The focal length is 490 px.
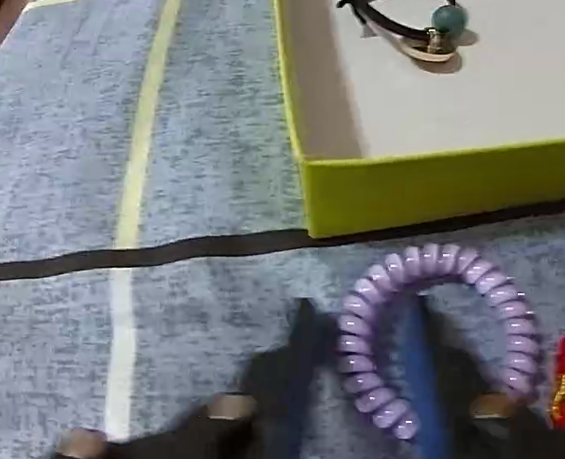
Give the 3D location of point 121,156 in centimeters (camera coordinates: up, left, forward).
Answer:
(2.5, 5.7, 16.6)

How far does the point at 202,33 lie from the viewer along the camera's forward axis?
0.20 m

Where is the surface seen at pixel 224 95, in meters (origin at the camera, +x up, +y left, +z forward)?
(0.049, 0.022, 0.176)

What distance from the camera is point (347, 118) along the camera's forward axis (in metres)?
0.16

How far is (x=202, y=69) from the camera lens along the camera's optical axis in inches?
7.29

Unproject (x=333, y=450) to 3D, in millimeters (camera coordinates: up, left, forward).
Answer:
(-54, -11, 110)

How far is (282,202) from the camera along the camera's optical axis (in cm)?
14.7

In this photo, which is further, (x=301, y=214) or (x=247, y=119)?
(x=247, y=119)

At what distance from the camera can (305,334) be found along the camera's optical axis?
109 millimetres

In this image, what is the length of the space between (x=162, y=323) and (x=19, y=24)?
207mm

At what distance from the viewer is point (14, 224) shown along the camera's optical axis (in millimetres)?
157

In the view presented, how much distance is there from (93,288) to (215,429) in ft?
0.25

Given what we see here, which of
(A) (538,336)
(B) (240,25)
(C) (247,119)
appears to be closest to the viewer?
(A) (538,336)

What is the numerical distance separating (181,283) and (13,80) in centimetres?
14.7

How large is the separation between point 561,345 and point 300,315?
0.218 ft

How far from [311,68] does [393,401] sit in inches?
4.72

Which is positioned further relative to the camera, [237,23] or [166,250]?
[237,23]

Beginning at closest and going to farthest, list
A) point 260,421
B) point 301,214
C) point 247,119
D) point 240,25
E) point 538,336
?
point 260,421 < point 538,336 < point 301,214 < point 247,119 < point 240,25

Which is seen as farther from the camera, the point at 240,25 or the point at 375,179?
the point at 240,25

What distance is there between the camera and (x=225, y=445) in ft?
0.25

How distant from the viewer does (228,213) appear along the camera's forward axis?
14.7cm

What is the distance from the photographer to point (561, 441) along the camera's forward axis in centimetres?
6.6

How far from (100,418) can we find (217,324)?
4.2 cm
